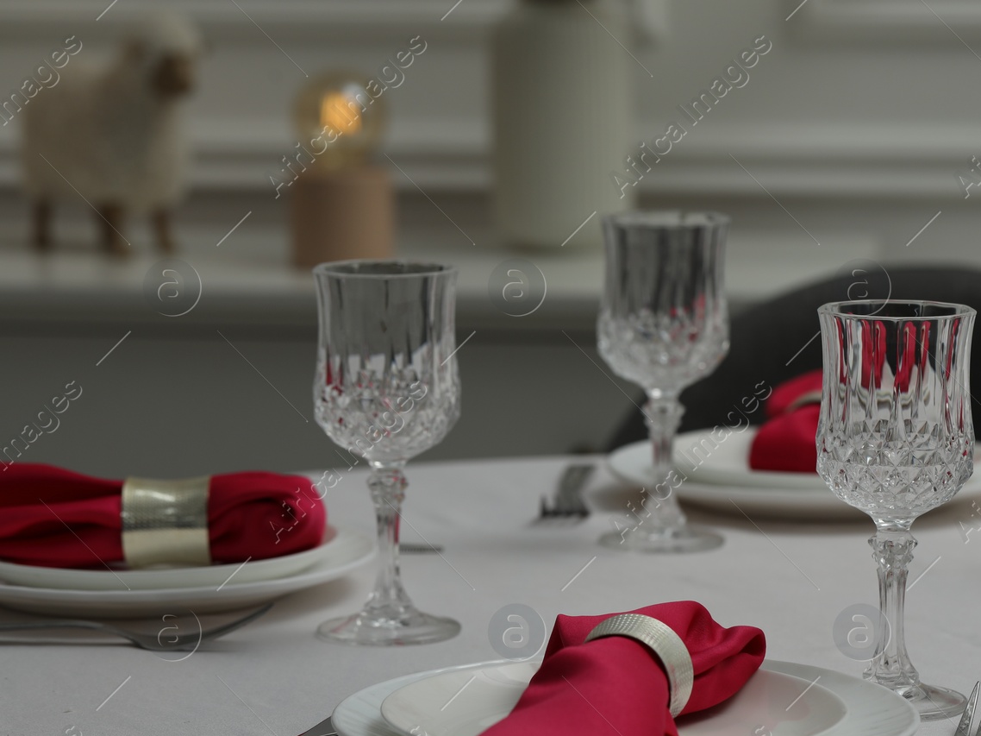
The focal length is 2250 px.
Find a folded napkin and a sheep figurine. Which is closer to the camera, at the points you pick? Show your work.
Folded napkin: at (597, 725), depth ≈ 80.3 cm
Sheep figurine: at (115, 134), depth ≈ 220.9 cm
Comparison: 80.3 < 220.9
Answer: folded napkin
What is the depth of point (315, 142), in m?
2.207
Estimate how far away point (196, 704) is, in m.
0.951
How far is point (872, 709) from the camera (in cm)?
89.0
